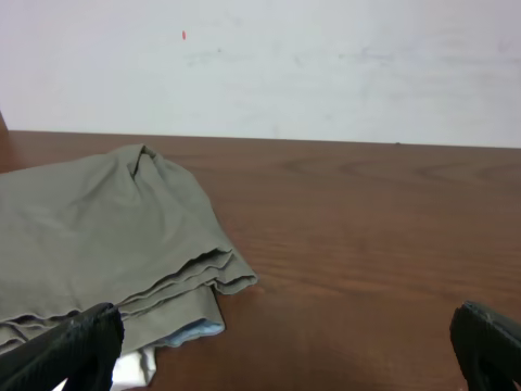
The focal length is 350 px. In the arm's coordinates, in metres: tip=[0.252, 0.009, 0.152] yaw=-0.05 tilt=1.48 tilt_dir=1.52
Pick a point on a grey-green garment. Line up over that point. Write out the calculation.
Grey-green garment: pixel (71, 235)
Spot straight below the gripper: below the picture
Gap right in the picture ≈ -0.182 m
Gap up in the picture ≈ 0.170 m
Picture right, in the arm's axes = (cos(yaw), sin(yaw)) = (cos(-0.05), sin(-0.05)) = (0.999, -0.050)
Picture up, in the arm's axes = (-sin(yaw), cos(yaw)) = (0.050, 0.999)
Move = gap right · picture right + gap up · picture up = -0.182 · (0.999, -0.050) + 0.170 · (0.050, 0.999) = (-0.173, 0.179) m
Target = tip + move = (0.252, 0.009) + (-0.173, 0.179) = (0.079, 0.188) m
Distance to move = √((-0.173)² + 0.179²) = 0.249 m
Already lined up (within 0.02 m)? 0.249 ≥ 0.02, so no
